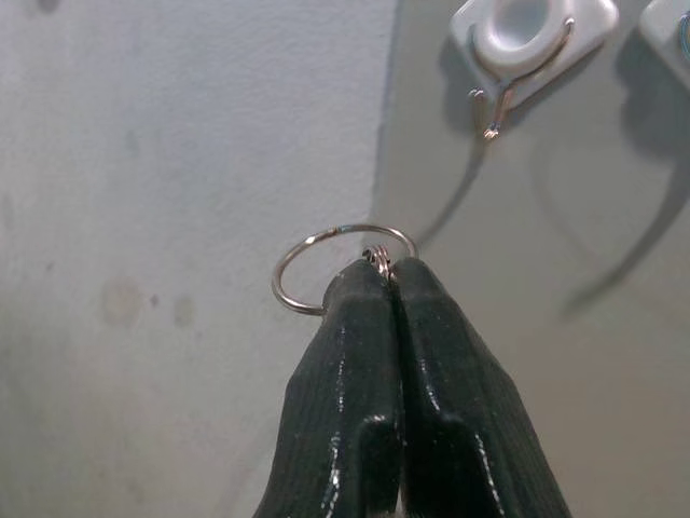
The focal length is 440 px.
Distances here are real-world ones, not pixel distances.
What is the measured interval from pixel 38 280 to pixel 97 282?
17.3 cm

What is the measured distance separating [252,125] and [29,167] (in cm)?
39.9

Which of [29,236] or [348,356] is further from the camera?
[29,236]

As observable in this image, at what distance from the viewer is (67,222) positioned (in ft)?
1.440

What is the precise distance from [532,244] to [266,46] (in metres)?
0.172

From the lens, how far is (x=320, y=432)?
2.23 inches

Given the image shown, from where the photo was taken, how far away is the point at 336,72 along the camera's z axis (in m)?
0.205

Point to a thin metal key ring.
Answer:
(335, 260)

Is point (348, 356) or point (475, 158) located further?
point (475, 158)

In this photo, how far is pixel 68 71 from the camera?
16.06 inches

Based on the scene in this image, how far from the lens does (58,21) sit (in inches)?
16.11

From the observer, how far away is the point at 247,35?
0.799 feet

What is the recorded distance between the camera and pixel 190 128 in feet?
0.939

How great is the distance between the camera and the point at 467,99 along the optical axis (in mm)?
161

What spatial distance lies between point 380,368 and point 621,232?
0.108 m

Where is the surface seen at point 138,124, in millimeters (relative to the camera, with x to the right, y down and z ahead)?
(-153, -94, 331)

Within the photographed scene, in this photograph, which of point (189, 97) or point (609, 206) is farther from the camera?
point (189, 97)

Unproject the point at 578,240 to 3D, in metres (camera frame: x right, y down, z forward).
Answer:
(0.076, -0.003, 0.141)
